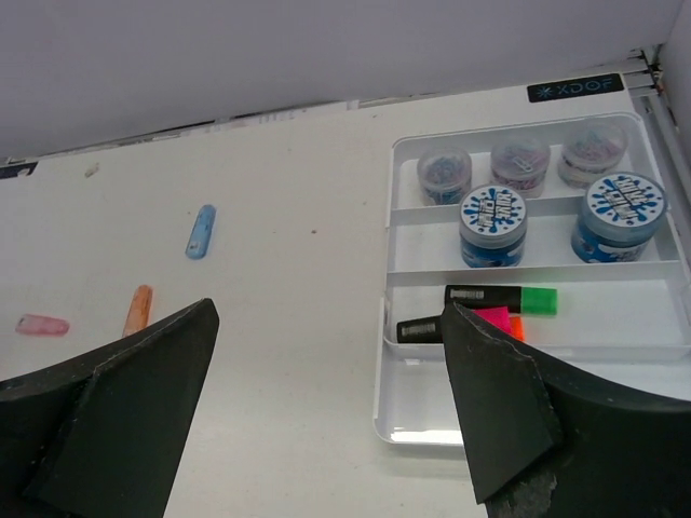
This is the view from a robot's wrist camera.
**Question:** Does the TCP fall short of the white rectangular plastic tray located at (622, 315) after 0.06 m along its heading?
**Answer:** yes

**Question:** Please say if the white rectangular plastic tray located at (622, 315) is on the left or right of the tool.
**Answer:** right

